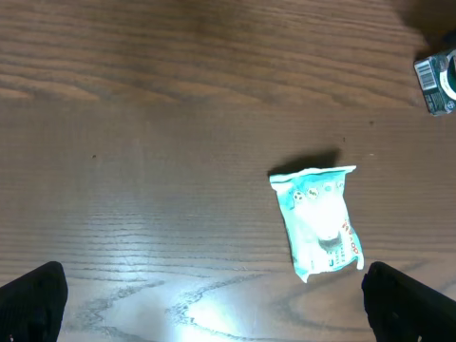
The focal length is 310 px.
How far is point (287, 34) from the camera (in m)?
0.322
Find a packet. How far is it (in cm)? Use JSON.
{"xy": [322, 237], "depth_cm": 32.0}
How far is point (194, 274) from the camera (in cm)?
32.1
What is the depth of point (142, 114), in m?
0.304
